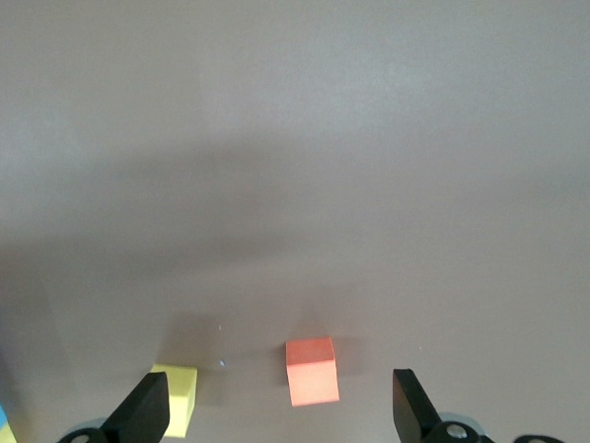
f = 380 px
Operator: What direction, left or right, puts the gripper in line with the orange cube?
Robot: right
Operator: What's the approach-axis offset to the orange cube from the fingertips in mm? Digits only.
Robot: 302
